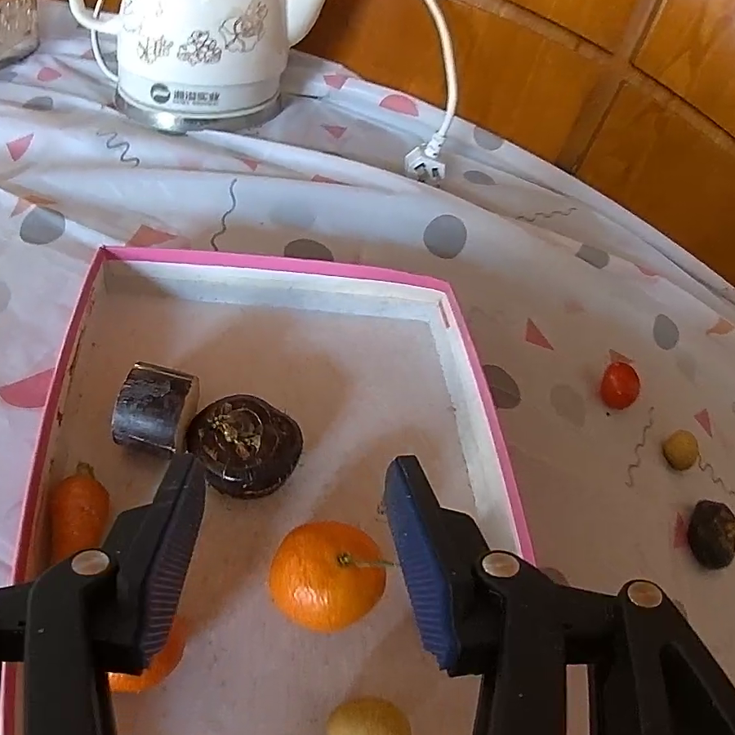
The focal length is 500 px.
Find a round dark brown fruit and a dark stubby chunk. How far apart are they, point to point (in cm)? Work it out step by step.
Round dark brown fruit: at (246, 444), depth ~ 18.9 cm
Dark stubby chunk: at (154, 412), depth ~ 18.0 cm
Offset in the image plane ~ 3.6 cm
Depth offset = 18.9 - 18.0 = 0.9 cm
Total distance = sqrt(offset in the image plane**2 + depth offset**2) = sqrt(3.6**2 + 0.9**2) = 3.7 cm
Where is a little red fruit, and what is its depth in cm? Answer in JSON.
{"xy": [620, 385], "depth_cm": 27.4}
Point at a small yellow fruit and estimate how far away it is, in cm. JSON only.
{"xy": [368, 730], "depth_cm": 12.8}
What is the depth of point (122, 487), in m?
0.189
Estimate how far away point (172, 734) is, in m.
0.131
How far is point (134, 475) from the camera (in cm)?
19.4
